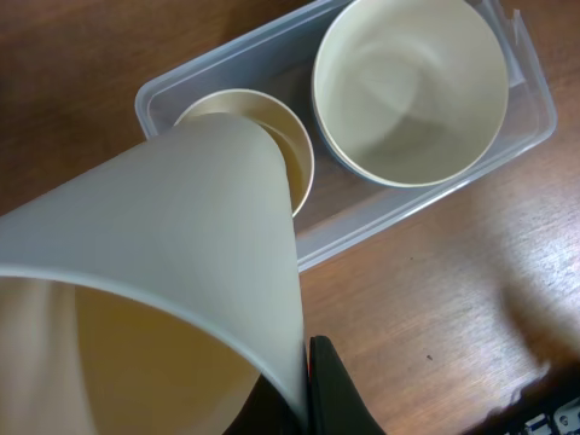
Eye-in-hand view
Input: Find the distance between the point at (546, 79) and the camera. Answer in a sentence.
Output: The z-distance from the camera to the point at (546, 79) is 426 mm.
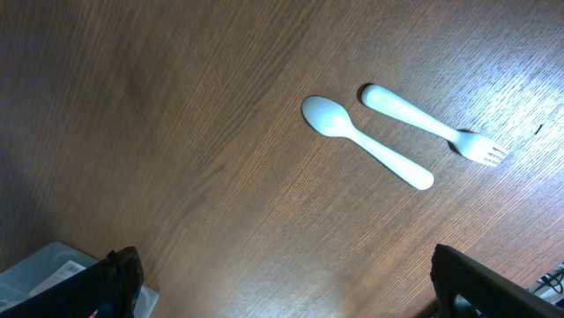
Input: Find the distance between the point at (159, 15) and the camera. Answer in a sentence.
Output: The z-distance from the camera to the point at (159, 15) is 277 mm.
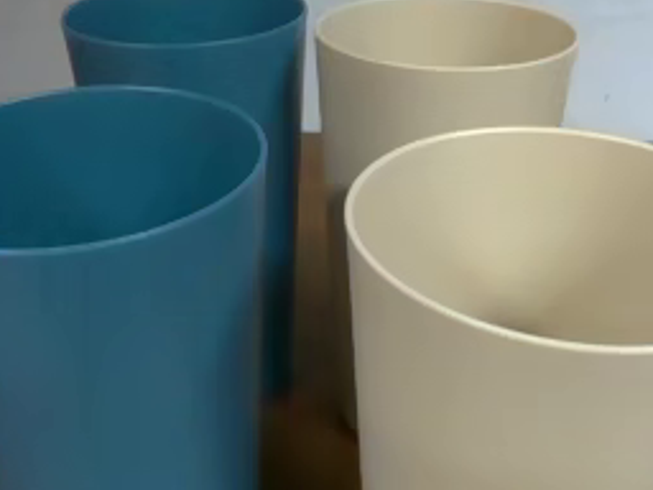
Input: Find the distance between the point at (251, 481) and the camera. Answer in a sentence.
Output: The z-distance from the camera to the point at (251, 481) is 243 mm.
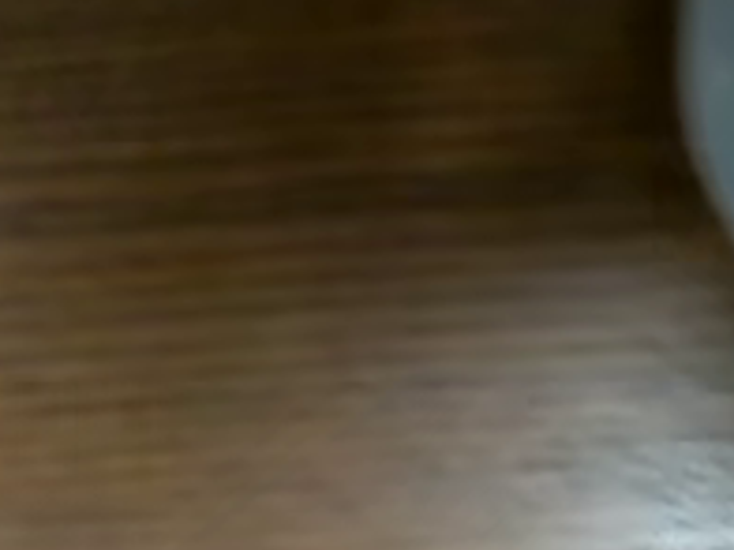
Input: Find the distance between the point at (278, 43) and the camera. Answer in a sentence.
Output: The z-distance from the camera to the point at (278, 43) is 88 mm.
